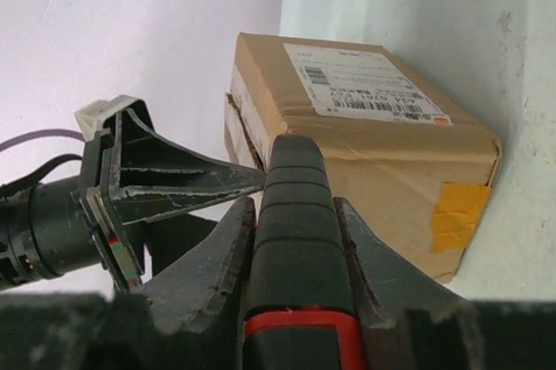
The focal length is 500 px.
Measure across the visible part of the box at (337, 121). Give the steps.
Actual span: about 17.8 cm
Edge pixels: (235, 61), (484, 207)
Apparent span = sqrt((484 - 235)^2 + (207 - 61)^2) = 289 px
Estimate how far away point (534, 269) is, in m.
0.242
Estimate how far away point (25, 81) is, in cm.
70.1
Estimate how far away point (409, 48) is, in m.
0.380
